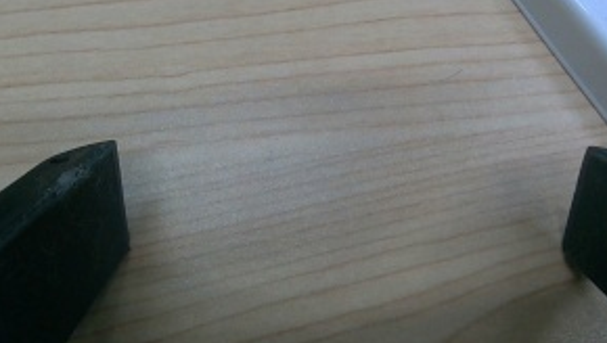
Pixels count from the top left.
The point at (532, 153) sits 4.2 in from the camera.
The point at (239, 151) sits 4.2 in from the camera.
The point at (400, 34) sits 4.7 in from the camera.
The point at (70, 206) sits 2.7 in from the camera.
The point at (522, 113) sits 4.3 in from the camera.
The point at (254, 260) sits 3.8 in from the camera.
